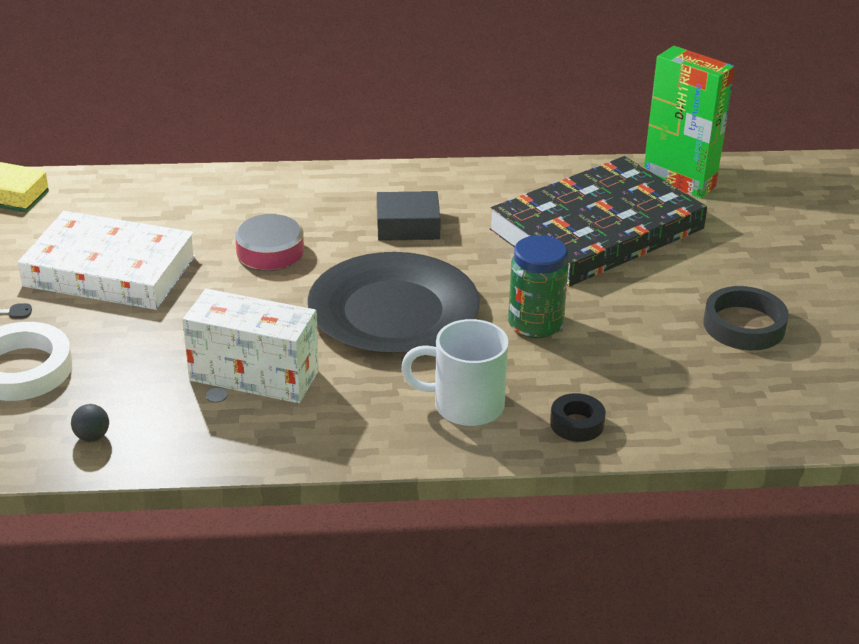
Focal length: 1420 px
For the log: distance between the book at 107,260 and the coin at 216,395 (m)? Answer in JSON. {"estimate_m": 0.26}
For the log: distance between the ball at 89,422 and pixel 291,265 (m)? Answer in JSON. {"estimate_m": 0.38}
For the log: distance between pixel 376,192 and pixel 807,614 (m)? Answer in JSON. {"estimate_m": 0.94}
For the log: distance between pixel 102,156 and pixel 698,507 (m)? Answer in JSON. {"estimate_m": 1.65}
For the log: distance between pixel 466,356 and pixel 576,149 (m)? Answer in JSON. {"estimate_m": 1.83}
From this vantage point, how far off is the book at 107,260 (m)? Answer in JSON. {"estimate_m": 1.71}
